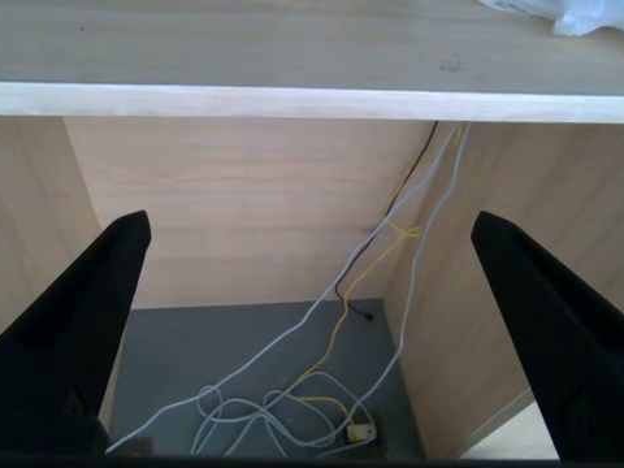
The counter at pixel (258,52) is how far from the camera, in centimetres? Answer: About 21.7 centimetres.
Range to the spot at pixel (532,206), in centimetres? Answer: Around 68.0 centimetres.
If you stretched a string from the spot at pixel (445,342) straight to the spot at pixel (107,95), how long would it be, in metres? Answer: Close to 0.899 metres.
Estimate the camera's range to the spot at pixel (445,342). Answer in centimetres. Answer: 93.6 centimetres.
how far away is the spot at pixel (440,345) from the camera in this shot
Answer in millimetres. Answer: Depth: 960 millimetres.
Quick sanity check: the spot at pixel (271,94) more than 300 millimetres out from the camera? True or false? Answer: false
